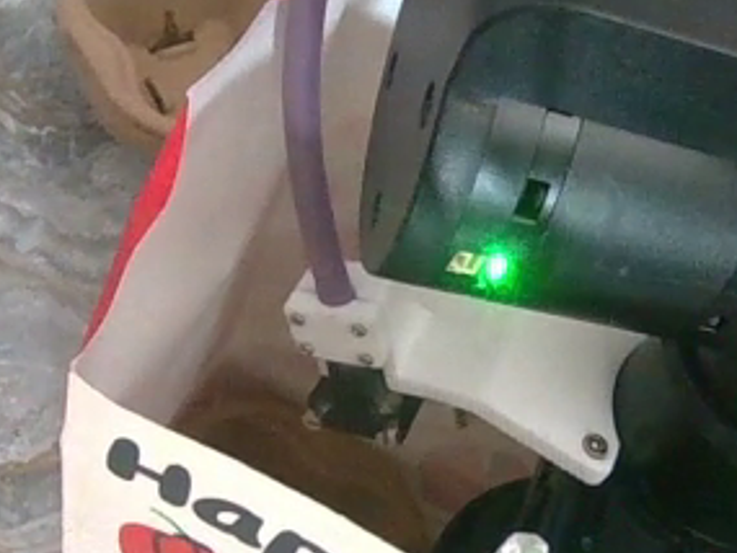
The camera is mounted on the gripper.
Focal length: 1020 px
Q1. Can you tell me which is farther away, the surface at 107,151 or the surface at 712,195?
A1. the surface at 107,151

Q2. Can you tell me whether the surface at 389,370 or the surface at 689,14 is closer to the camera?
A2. the surface at 689,14

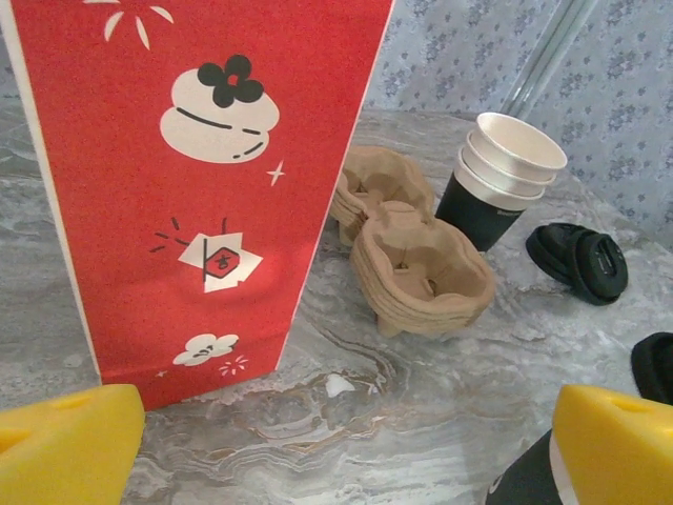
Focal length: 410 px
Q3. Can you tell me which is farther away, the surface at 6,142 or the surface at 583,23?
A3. the surface at 583,23

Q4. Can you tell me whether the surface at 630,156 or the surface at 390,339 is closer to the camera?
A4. the surface at 390,339

